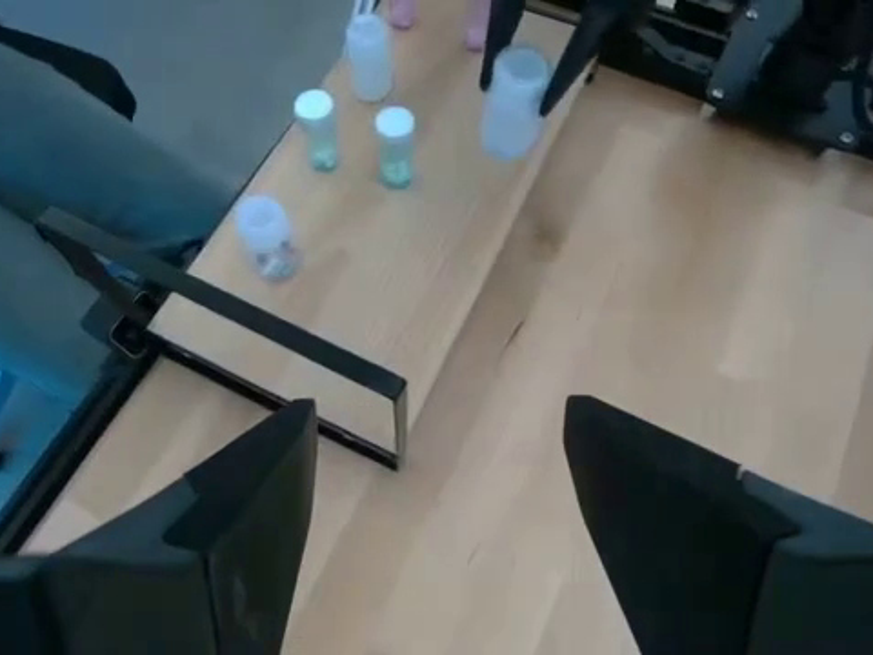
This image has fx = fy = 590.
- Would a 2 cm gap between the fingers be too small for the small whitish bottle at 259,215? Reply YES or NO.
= YES
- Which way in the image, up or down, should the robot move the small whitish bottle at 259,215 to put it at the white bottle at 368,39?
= up
